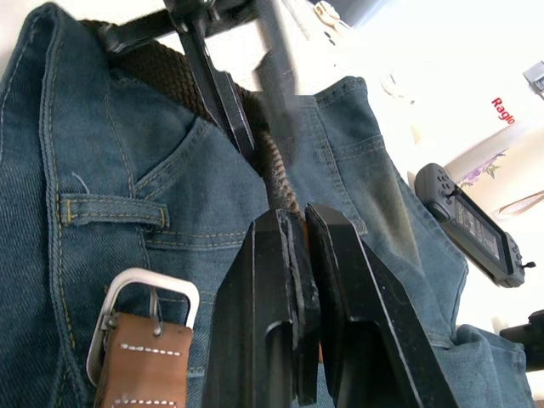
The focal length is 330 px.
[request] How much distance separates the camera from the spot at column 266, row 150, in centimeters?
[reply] roughly 13cm
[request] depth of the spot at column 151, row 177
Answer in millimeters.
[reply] roughly 177mm
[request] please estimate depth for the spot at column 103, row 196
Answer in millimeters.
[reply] roughly 151mm
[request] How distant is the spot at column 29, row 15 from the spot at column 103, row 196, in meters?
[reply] roughly 0.10m
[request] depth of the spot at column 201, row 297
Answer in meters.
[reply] roughly 0.16m
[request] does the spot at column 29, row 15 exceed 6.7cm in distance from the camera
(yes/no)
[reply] yes
